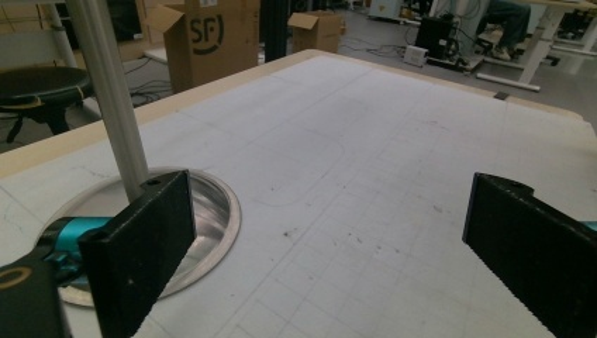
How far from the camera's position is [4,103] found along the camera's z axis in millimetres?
812

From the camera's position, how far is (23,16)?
154.8cm

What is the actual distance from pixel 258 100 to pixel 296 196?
0.807ft

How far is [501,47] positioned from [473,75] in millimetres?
612

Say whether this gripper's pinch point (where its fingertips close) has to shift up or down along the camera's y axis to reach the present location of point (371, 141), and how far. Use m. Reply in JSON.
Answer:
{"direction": "up", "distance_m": 0.044}

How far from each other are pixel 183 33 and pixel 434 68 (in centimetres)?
243.8

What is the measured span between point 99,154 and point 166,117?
10.9cm

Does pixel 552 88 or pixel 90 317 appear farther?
pixel 552 88

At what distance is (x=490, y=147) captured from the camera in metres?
0.421

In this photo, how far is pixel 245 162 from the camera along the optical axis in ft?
1.114

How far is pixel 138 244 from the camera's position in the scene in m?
0.066

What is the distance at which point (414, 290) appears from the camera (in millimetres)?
217

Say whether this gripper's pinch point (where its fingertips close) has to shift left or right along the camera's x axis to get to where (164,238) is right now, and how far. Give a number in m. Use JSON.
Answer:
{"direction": "left", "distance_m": 0.043}

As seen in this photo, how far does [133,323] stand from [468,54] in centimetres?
362.4

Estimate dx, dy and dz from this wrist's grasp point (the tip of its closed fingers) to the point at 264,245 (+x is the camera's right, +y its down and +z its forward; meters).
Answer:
(-0.037, 0.053, 0.128)

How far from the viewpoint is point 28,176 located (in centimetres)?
28.5

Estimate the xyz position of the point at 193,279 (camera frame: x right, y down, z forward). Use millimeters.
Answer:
(-72, 75, 208)

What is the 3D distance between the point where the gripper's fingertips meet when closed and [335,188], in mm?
202

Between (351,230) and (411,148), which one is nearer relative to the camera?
(351,230)

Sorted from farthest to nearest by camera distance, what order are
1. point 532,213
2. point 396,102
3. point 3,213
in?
point 396,102
point 3,213
point 532,213

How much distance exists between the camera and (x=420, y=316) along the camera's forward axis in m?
0.201

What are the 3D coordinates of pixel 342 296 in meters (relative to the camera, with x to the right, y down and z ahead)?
(0.030, 0.087, 0.209)

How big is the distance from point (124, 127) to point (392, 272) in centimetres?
21.3

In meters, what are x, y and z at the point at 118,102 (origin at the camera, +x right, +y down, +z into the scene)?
(-0.110, -0.041, 0.186)

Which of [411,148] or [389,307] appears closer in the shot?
[389,307]

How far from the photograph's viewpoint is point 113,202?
26.4 cm

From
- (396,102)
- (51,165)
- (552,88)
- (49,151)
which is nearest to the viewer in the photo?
(51,165)
